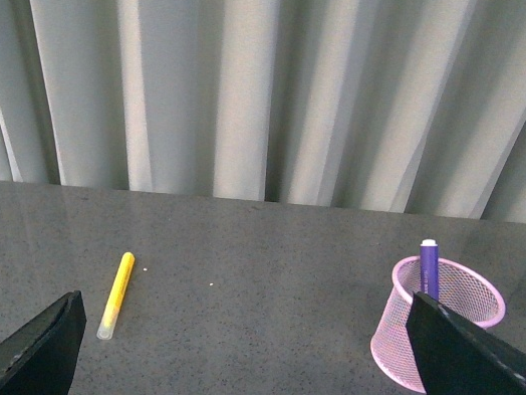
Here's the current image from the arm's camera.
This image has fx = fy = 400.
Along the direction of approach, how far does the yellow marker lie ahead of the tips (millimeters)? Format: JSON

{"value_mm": 253}

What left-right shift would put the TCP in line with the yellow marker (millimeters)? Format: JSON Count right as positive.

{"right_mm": -108}

